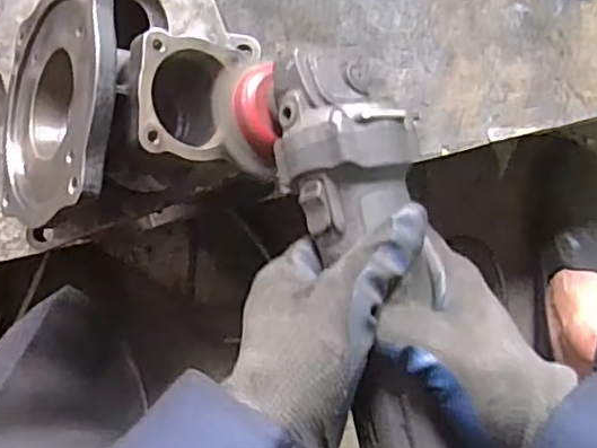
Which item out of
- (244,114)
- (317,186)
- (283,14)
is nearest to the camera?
(317,186)

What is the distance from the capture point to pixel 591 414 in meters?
0.318

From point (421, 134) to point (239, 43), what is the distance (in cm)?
21.5

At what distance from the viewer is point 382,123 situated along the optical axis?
0.358 m

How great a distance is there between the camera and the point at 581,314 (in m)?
0.668

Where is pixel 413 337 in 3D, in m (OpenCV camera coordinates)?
(0.055, 0.052, 0.323)

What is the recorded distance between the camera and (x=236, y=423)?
293mm

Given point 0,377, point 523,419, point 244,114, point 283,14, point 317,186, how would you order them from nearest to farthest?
1. point 523,419
2. point 317,186
3. point 244,114
4. point 0,377
5. point 283,14

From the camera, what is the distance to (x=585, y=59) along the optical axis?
1.996ft

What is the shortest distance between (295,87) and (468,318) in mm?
156

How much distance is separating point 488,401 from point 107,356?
1.252 feet

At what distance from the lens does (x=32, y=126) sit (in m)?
0.459

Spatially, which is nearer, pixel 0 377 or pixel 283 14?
pixel 0 377

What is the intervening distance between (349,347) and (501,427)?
0.273ft

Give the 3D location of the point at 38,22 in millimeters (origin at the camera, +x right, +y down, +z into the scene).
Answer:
(-178, -140, 454)

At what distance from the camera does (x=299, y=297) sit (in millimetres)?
325

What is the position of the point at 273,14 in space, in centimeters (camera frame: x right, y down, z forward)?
(-2.4, -20.9, 64.2)

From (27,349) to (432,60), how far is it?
1.397 feet

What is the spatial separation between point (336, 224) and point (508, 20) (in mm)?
378

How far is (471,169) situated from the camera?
0.768 m

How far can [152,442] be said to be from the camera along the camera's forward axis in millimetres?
291
